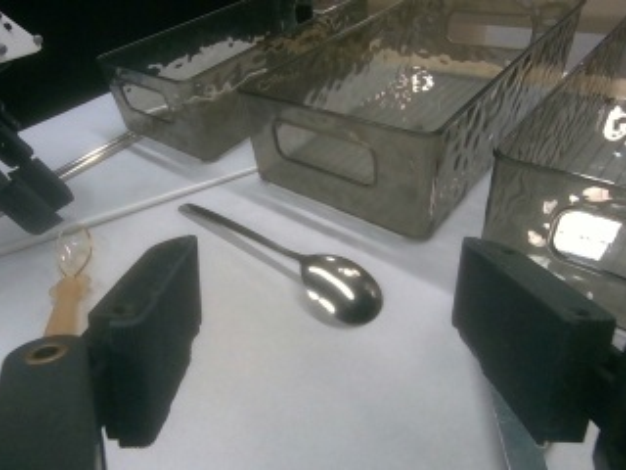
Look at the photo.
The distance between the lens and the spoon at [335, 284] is 0.240 meters.
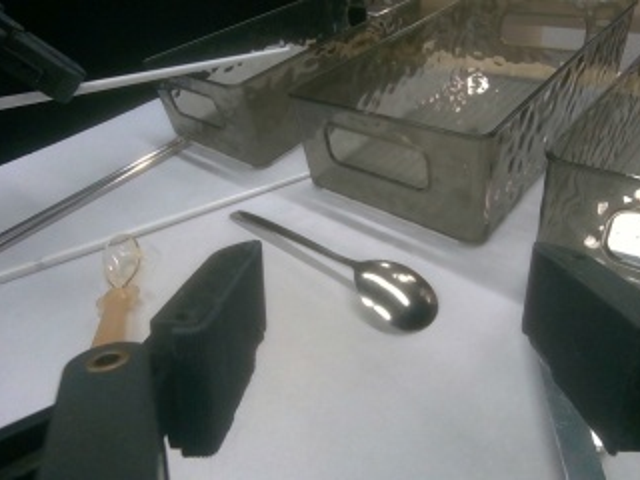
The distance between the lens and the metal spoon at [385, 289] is 0.240 meters.
